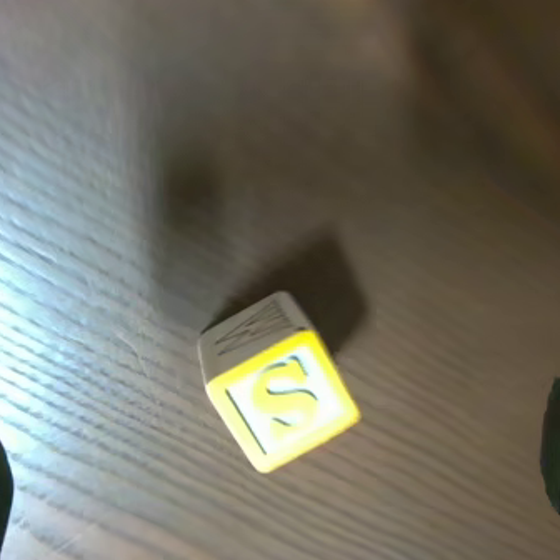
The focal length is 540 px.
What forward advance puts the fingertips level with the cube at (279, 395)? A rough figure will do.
Something like 3 cm.
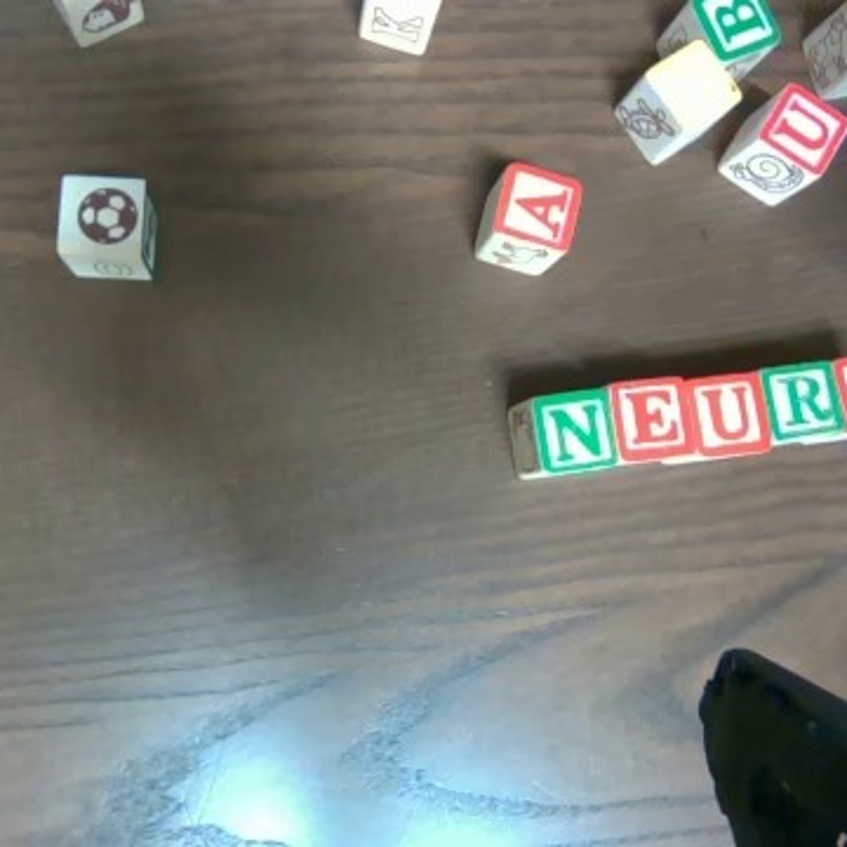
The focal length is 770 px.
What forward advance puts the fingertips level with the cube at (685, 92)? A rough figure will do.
Something like 25 cm.
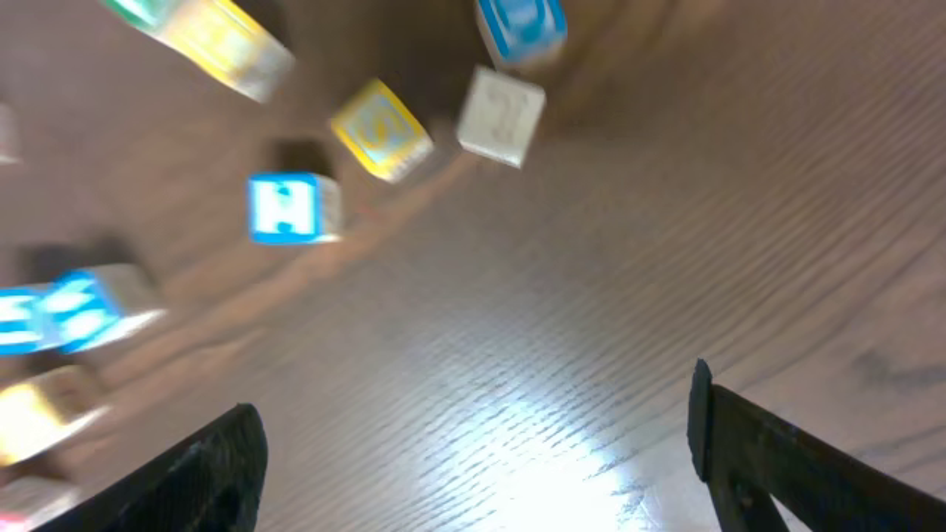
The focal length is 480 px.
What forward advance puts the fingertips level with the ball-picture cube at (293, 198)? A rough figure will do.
Something like 13 cm.
